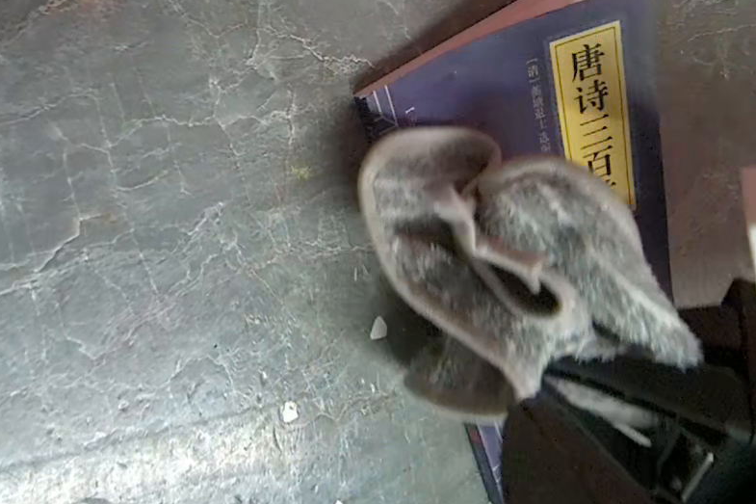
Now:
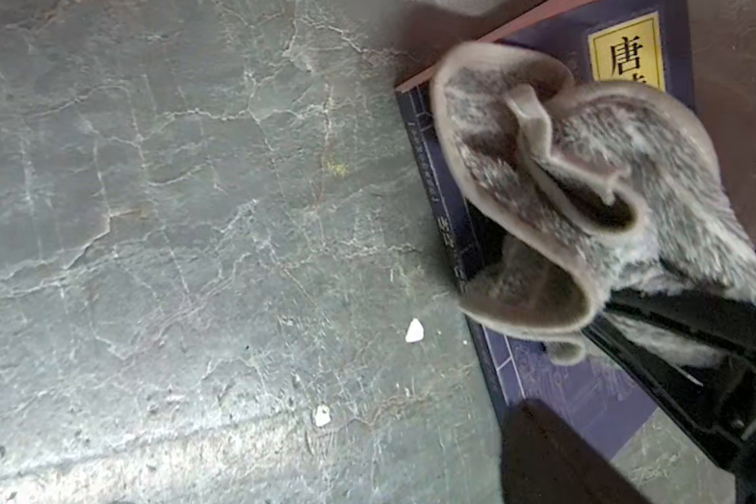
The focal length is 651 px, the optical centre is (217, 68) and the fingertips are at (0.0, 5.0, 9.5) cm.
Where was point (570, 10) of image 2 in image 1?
[522, 21]
